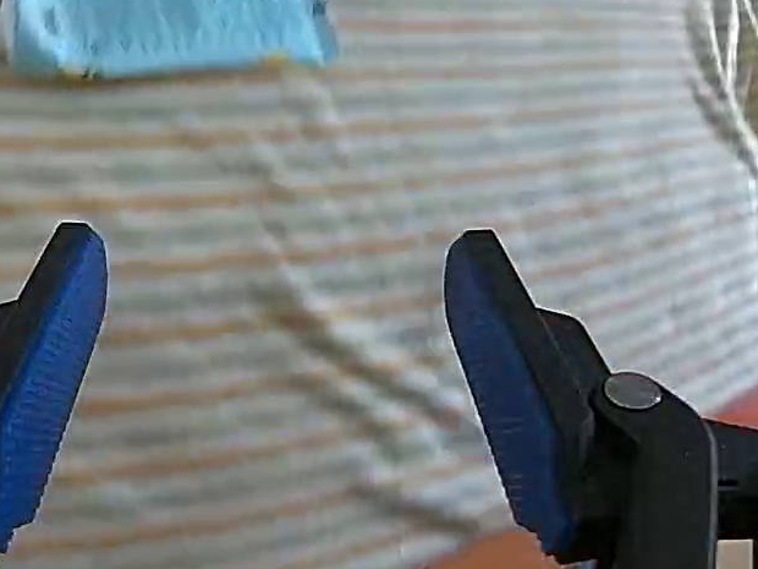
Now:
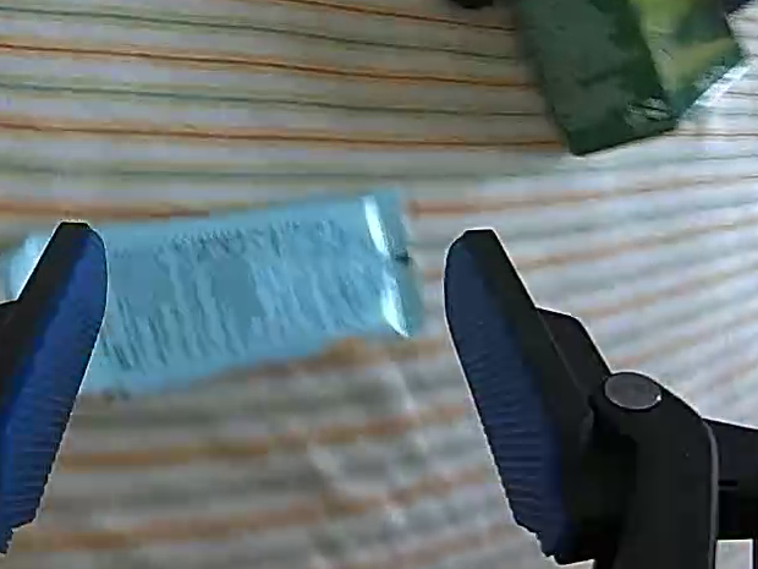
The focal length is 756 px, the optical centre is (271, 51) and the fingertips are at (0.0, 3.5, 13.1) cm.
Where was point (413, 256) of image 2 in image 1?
[327, 9]
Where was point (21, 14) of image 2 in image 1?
out of view
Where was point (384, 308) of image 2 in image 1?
[305, 37]
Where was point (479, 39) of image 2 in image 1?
out of view
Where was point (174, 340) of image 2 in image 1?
[134, 42]
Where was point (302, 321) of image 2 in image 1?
[237, 36]
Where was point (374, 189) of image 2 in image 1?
out of view
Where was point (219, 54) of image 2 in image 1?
out of view
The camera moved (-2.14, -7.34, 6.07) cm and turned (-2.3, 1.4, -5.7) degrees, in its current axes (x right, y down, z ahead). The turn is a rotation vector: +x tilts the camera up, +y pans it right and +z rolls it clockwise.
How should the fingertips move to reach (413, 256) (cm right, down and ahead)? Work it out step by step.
In image 1: (327, 9)
Lens distortion: small
Corrected for the turn = (327, 9) rotated by (2.3, -1.4, 5.7) degrees = (314, -17)
Parallax in y = -17 − 256 = -273 px
Pixels from centre = -17 − 51 = -68 px
Depth = (focal length × move down − pixels from centre × move ahead) / parallax = (756 × (-7.34) − (-68) × 6.07) / (-273) = (-5549.04 − (-412.76)) / (-273) = -5136.28 / (-273) = 18.8 cm
Right of the camera ≈ 3.7 cm
Down from the camera ≈ 5.3 cm
Offset = (right, down, depth) − fingertips = (3.7, 5.3, 18.8) − (0.0, 3.5, 13.1) = (3.7, 1.8, 5.7) cm
Is that point where the fingertips would close? no
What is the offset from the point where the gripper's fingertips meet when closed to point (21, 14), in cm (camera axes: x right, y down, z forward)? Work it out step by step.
In image 1: out of view, so can't triangulate
Depth ≈ 16.6 cm
Right of the camera ≈ -5.7 cm
Down from the camera ≈ -0.9 cm
Offset = (right, down, depth) − fingertips = (-5.7, -0.9, 16.6) − (0.0, 3.5, 13.1) = (-5.7, -4.4, 3.5) cm
Is that point where the fingertips would close? no
